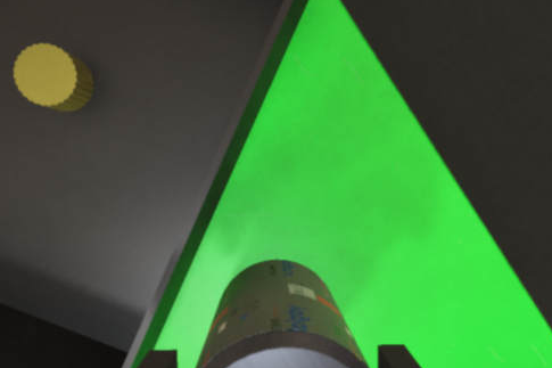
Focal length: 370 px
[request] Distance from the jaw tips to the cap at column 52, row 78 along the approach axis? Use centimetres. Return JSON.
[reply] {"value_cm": 5.9}
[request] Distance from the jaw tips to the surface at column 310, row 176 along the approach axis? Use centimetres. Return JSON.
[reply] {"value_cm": 8.5}
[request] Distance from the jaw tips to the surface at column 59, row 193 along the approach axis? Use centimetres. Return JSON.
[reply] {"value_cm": 7.8}
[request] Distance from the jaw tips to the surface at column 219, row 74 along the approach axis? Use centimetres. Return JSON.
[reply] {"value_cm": 8.0}
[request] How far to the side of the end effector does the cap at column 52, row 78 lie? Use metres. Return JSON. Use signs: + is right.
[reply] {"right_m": -0.117}
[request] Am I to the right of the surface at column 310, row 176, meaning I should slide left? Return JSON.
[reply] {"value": false}
